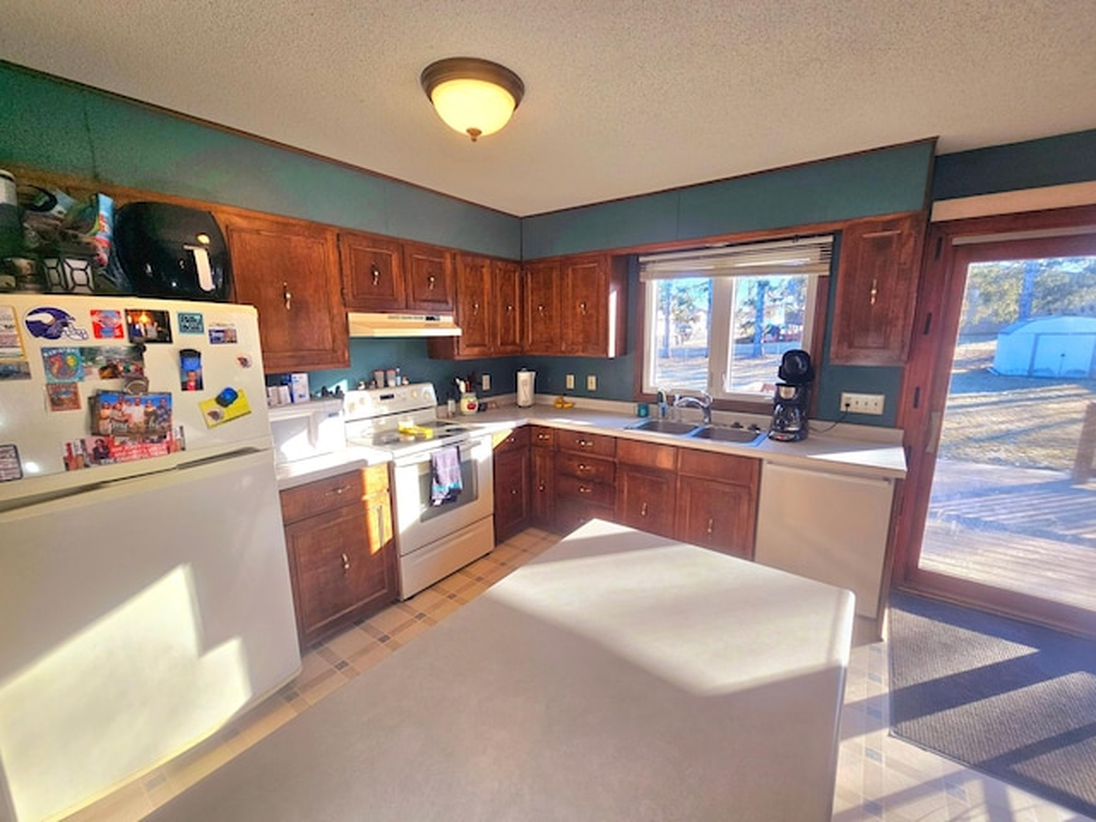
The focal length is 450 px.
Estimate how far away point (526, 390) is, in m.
3.78
